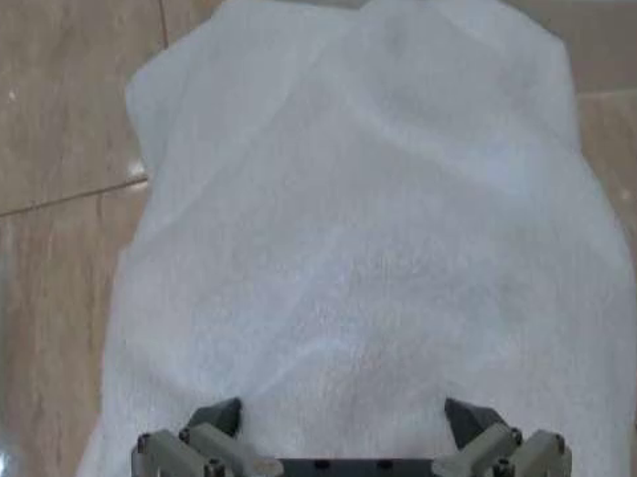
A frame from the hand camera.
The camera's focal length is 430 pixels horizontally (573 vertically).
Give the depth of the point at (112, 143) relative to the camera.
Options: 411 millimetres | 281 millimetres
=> 411 millimetres
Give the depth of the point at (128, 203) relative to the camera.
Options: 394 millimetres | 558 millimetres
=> 394 millimetres
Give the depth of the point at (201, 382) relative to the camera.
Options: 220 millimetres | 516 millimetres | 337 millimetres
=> 220 millimetres
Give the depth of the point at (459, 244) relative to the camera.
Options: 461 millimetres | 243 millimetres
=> 243 millimetres
